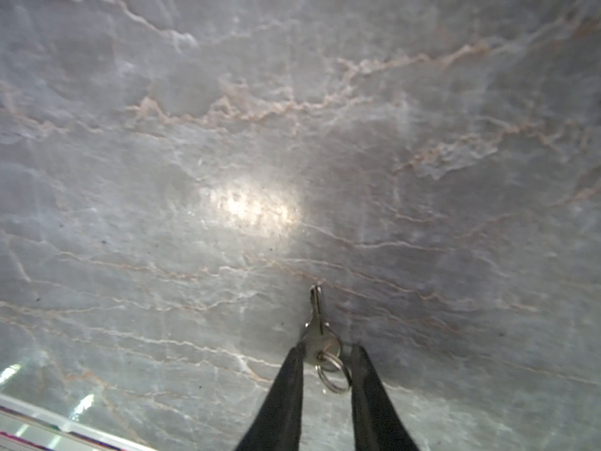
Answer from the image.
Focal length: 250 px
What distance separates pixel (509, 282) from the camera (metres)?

about 0.071 metres

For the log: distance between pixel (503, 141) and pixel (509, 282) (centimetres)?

about 4.0 centimetres

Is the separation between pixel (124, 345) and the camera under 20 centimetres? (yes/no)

yes

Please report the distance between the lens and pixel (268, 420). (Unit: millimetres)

about 65 millimetres

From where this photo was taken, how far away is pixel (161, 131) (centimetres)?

about 8.1 centimetres

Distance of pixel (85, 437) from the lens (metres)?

about 0.172 metres

